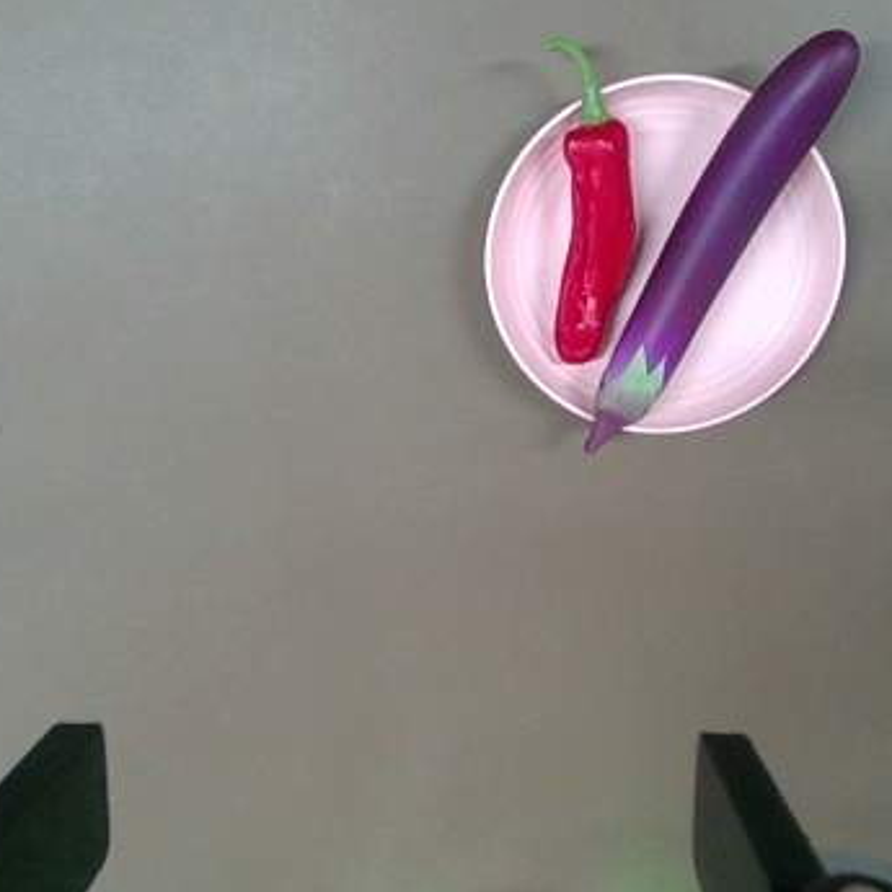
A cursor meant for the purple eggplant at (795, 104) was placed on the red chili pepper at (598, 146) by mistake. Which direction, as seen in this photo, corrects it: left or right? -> Right.
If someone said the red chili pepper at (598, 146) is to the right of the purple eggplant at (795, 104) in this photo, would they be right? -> No.
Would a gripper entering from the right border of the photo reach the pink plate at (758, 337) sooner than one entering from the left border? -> Yes.
